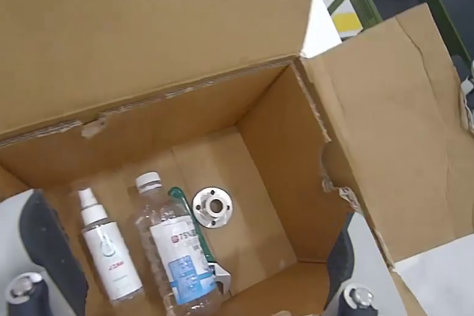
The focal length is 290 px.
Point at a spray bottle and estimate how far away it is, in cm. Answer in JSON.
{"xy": [105, 256], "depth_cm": 32.3}
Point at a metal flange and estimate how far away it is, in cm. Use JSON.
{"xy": [214, 205], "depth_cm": 40.1}
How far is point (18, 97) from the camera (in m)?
0.20
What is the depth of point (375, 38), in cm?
27.7
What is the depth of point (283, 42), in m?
0.28
